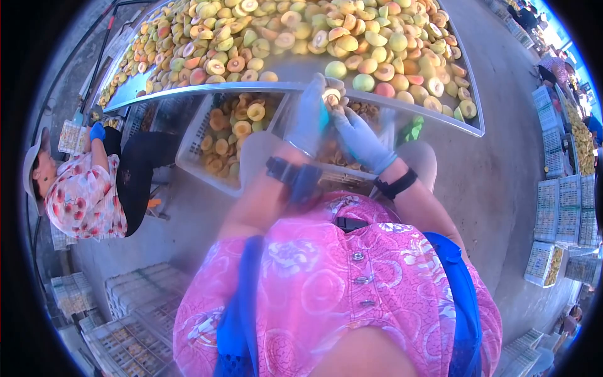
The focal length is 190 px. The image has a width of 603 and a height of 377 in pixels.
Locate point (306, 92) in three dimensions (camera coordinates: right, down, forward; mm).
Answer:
(-21, -182, 319)

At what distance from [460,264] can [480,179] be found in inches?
36.74

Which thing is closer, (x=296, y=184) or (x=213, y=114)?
(x=296, y=184)

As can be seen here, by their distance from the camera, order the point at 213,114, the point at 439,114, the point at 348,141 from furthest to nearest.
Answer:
1. the point at 213,114
2. the point at 439,114
3. the point at 348,141

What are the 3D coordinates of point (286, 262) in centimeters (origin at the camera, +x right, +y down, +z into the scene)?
(-3.3, 7.5, 19.4)

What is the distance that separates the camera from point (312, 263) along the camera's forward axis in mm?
193

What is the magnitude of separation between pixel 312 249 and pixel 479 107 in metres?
0.652

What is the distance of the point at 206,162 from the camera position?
0.712m

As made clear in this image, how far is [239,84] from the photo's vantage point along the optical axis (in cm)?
43.7

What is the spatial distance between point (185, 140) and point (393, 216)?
0.769 meters

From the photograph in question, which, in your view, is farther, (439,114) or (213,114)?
(213,114)

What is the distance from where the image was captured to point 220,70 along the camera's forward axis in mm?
441

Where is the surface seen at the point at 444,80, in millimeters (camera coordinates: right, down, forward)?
(398, -351, 433)

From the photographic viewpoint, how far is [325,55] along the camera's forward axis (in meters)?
0.487

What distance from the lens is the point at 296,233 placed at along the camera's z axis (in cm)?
23.7

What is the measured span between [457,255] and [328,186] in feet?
2.105

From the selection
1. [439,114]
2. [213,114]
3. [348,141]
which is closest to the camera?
[348,141]

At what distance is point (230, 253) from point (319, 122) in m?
0.246

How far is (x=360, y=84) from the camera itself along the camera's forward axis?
0.444 m

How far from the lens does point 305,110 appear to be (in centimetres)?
31.7

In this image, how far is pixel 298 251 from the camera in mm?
203

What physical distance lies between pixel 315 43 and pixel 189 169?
2.021 ft

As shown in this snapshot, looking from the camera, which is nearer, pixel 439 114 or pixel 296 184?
pixel 296 184
